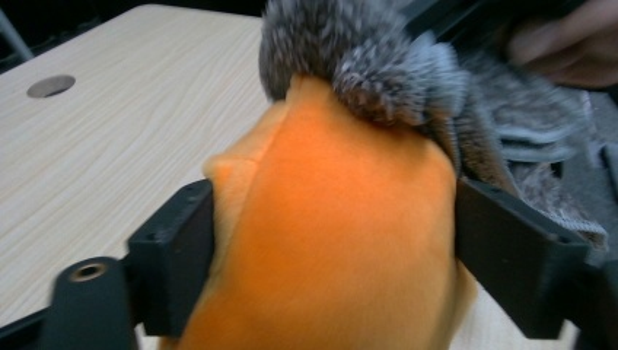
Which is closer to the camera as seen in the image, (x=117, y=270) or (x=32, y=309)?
(x=117, y=270)

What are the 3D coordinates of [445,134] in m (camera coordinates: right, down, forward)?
(0.047, -0.014, 0.110)

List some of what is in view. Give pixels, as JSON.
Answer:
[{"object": "orange ball", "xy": [334, 219]}]

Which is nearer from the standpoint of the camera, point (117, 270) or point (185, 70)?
point (117, 270)

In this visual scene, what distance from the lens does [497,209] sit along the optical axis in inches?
2.95

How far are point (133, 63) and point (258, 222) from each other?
1.339ft

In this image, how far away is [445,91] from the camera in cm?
10.1

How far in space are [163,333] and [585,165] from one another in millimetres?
1496

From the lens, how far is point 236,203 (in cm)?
8.3

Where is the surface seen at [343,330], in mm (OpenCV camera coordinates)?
(7, 34, 69)

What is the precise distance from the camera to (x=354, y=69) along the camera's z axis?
10.3cm

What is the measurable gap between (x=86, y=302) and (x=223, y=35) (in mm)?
451

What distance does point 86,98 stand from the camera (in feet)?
1.126

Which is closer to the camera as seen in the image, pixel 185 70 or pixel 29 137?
pixel 29 137

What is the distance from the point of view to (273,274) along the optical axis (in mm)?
73

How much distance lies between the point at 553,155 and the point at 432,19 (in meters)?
0.083

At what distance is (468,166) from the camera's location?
0.123 m

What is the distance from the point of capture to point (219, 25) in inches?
18.21
